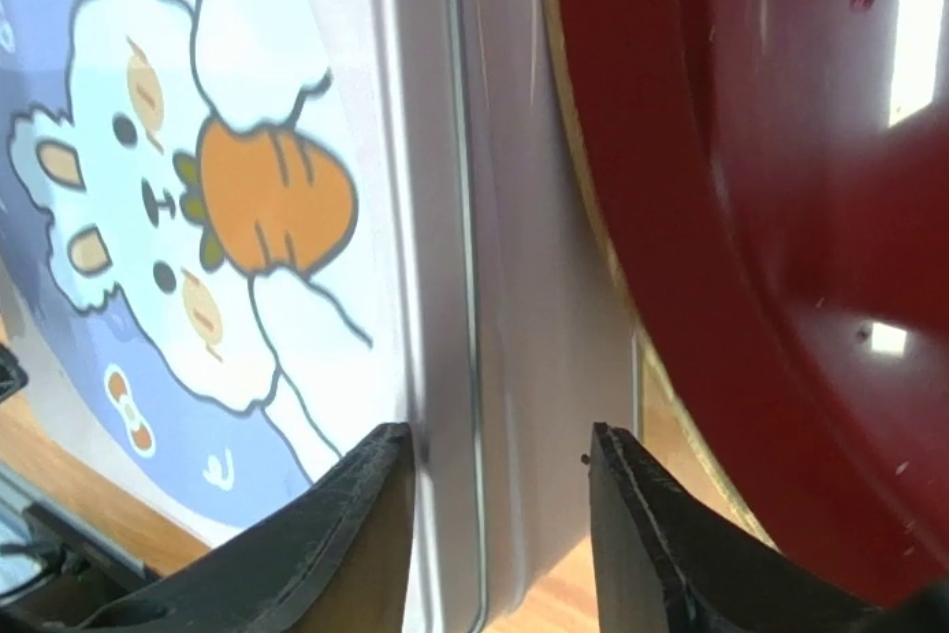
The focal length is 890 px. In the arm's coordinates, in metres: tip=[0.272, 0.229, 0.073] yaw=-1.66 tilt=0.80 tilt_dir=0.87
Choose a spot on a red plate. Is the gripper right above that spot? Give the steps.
Red plate: pixel (871, 157)
Where the gripper would land: (546, 408)
Offset right in the image ≈ 0.036 m
Offset up in the image ≈ 0.043 m
Image right, in the arm's axes = (cos(yaw), sin(yaw)) = (cos(-1.66), sin(-1.66)) = (-0.089, -0.996)
Image up, in the arm's axes = (-sin(yaw), cos(yaw)) = (0.996, -0.089)
Move = offset right · image right + offset up · image up = 0.036 · (-0.089, -0.996) + 0.043 · (0.996, -0.089) = (0.040, -0.040) m
Target = tip + move = (0.272, 0.229) + (0.040, -0.040) = (0.312, 0.189) m
Length of the move = √(0.040² + (-0.040)²) = 0.057 m
Lined up (within 0.02 m)? 0.057 ≥ 0.02, so no
